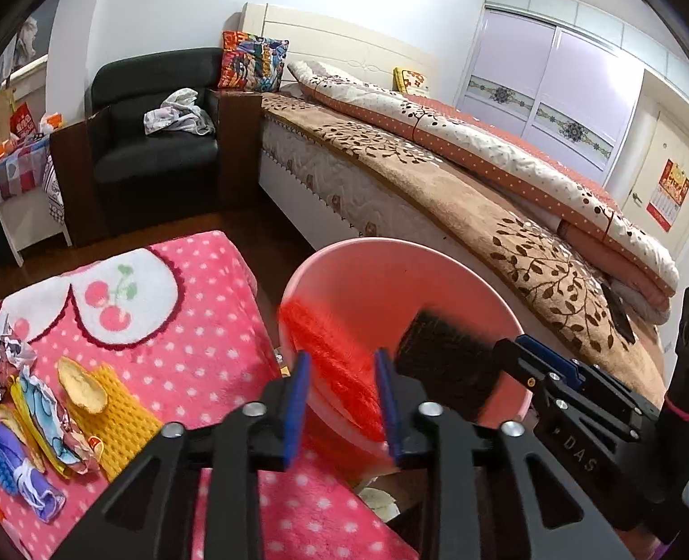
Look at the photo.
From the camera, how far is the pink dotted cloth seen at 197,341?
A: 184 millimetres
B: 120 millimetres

A

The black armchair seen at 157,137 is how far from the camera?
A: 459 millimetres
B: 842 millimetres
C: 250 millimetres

B

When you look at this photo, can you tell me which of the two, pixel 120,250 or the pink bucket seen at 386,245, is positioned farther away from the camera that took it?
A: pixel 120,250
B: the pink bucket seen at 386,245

A

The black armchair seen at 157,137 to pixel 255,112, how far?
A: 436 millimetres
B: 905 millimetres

A

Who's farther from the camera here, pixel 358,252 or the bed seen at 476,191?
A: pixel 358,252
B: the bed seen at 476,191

B

